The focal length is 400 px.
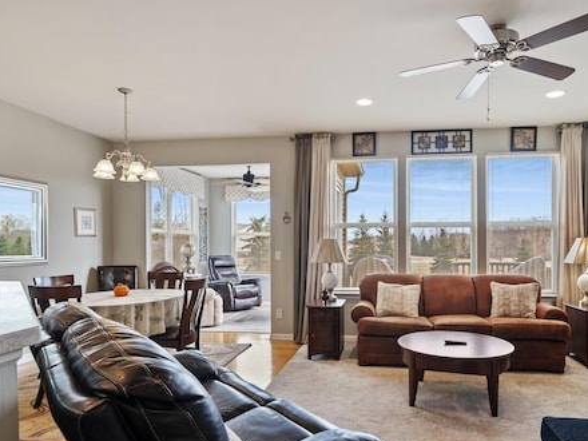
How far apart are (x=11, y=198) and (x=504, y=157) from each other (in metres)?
5.58

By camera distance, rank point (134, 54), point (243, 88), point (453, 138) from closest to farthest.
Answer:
point (134, 54)
point (243, 88)
point (453, 138)

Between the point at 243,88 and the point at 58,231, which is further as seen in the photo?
the point at 58,231

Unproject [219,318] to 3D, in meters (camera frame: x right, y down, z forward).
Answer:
(-1.13, 1.54, 6.31)

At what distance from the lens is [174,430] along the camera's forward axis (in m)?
0.93

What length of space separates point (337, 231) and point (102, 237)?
3.20m

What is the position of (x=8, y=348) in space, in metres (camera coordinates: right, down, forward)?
(-0.62, 0.28, 0.94)

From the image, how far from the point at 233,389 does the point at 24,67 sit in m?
3.14

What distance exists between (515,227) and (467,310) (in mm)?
1344

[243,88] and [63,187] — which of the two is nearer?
[243,88]

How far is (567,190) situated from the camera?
14.6 feet

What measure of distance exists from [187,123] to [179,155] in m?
0.85

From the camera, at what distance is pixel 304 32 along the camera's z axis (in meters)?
2.81

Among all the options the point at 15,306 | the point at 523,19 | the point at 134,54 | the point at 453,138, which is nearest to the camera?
the point at 15,306

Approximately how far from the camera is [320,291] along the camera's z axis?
4986 millimetres

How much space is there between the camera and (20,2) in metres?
2.63

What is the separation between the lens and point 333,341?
427 cm

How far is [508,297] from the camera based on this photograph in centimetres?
407

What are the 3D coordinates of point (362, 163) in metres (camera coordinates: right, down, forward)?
(0.94, -0.75, 5.29)

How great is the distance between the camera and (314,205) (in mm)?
5120

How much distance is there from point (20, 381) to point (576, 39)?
5.40 meters

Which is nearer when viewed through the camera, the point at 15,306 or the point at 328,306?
the point at 15,306

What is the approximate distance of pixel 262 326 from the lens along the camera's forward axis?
237 inches
